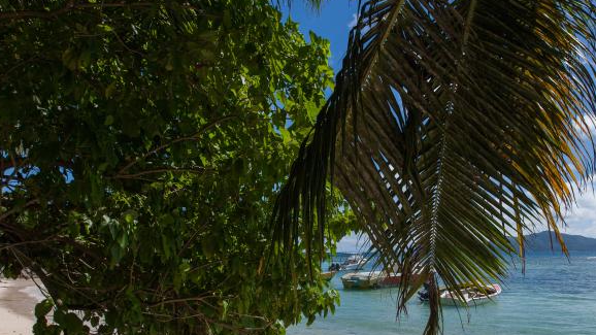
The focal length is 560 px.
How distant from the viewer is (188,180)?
4.32 metres

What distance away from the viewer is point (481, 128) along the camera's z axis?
9.60ft

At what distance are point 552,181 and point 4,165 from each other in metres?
3.92

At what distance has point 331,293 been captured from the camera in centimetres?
520

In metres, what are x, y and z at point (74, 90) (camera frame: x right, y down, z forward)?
(-1.37, -0.47, 3.68)

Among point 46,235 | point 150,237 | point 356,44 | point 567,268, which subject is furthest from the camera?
point 567,268

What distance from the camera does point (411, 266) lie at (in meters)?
3.15

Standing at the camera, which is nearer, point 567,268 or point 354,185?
point 354,185

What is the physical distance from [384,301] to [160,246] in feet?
74.1

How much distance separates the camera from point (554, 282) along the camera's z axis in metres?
37.6

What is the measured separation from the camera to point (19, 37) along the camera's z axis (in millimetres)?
4226

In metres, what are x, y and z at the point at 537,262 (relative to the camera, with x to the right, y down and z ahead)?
(30.47, 12.02, 67.53)

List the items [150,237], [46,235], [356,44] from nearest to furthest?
[356,44] < [150,237] < [46,235]

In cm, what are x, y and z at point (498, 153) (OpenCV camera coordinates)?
(107, -8, 289)

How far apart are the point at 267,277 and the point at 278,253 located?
75cm

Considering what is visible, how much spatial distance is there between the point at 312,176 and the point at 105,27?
1735 mm

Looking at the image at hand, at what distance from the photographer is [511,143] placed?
2.88 meters

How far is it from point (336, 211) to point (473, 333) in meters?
12.7

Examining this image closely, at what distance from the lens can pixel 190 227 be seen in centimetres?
414

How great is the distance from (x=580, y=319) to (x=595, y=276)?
29.4m

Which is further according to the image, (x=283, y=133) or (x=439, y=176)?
(x=283, y=133)

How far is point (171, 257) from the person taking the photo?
12.5ft

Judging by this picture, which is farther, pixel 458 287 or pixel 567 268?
pixel 567 268
